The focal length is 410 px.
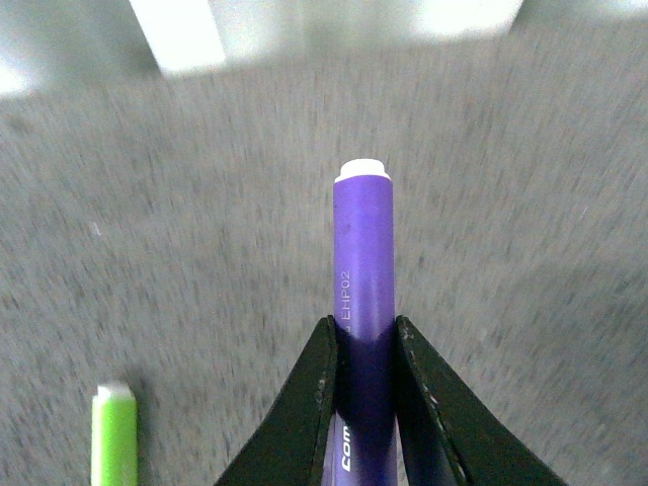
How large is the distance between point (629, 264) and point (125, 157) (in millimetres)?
264

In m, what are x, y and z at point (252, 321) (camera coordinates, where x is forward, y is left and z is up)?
(0.181, 0.032, -0.032)

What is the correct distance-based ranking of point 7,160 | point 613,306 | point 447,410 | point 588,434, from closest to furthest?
point 447,410 → point 588,434 → point 613,306 → point 7,160

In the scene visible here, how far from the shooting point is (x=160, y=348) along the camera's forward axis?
0.576ft

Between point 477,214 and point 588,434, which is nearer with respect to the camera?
point 588,434

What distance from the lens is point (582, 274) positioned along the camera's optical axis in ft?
0.633

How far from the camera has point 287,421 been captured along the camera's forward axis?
0.065 m

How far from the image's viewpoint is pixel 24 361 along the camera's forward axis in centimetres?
17.2

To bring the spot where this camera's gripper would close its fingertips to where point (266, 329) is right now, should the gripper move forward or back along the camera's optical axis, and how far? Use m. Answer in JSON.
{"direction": "forward", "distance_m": 0.078}

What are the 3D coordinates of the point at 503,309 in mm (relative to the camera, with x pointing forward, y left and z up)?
(185, -83, -28)

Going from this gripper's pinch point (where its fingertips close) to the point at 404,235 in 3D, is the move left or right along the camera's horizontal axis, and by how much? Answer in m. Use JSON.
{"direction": "right", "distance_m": 0.031}

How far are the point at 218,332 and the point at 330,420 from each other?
124 mm

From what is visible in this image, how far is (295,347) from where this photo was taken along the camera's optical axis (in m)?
0.177

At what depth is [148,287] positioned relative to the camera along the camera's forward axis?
18.7 cm

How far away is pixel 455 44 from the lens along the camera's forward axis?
10.20 inches

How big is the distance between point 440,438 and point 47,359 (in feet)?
0.581

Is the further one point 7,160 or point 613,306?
point 7,160

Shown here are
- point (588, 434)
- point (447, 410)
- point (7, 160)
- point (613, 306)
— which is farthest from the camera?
point (7, 160)

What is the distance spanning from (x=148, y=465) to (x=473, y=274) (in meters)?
0.162

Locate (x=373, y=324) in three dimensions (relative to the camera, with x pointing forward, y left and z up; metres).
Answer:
(0.088, -0.011, -0.017)

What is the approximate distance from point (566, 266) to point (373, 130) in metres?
0.122

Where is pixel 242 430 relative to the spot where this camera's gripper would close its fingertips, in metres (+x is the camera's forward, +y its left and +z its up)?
(0.061, 0.042, -0.052)

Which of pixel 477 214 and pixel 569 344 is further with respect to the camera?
pixel 477 214

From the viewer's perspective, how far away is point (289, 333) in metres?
0.179

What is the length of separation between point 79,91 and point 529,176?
0.862ft

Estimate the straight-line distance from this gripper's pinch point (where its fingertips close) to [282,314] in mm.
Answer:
86

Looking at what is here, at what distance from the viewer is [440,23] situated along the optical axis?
0.850 feet
